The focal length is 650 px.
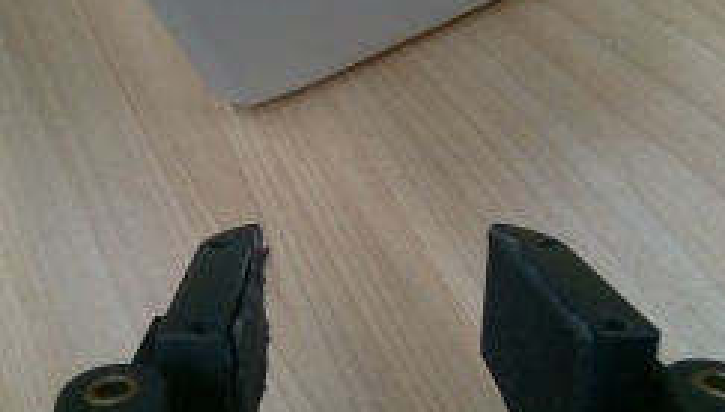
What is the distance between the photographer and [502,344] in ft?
0.318

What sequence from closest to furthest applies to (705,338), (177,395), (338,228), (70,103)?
(177,395) < (705,338) < (338,228) < (70,103)

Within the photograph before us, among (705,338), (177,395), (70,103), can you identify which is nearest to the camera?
(177,395)

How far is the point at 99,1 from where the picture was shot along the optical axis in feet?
0.704

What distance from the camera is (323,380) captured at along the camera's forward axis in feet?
0.515

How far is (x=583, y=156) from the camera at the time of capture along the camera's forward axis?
0.171 meters

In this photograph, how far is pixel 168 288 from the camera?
17.2 cm

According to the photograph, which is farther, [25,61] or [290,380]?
[25,61]

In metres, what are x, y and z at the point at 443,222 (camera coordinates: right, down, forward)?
(0.020, 0.004, 0.169)

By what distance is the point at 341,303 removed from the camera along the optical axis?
0.164 metres

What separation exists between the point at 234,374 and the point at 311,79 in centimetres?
12.0

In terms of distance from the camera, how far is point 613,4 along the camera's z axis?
0.614ft

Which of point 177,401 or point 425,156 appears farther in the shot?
point 425,156

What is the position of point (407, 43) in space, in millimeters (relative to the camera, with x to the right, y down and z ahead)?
(13, -47, 191)

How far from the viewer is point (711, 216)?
0.161 metres

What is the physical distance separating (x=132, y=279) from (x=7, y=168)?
2.35 inches

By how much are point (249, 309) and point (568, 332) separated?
4.0cm

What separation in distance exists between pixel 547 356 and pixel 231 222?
0.113m

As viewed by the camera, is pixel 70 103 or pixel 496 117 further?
pixel 70 103

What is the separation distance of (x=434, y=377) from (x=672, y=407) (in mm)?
90

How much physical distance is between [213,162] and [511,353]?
0.382 ft

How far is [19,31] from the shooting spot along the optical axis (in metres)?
0.215

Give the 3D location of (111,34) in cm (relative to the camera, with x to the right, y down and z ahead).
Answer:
(-8.2, -5.6, 20.8)
